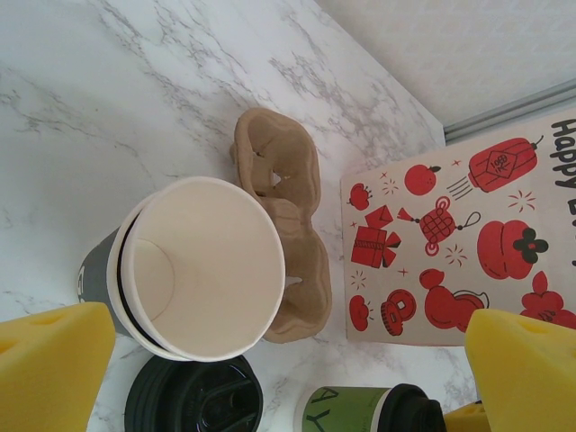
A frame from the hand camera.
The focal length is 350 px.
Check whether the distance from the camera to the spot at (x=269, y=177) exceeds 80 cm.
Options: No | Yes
No
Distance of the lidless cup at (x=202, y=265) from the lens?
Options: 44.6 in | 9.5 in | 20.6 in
9.5 in
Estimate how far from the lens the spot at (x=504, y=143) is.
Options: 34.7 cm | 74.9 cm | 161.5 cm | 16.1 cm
34.7 cm
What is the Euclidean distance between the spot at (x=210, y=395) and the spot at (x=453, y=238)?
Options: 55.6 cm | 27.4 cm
27.4 cm
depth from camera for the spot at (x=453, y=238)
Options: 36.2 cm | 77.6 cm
36.2 cm
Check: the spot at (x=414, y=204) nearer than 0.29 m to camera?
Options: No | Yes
No
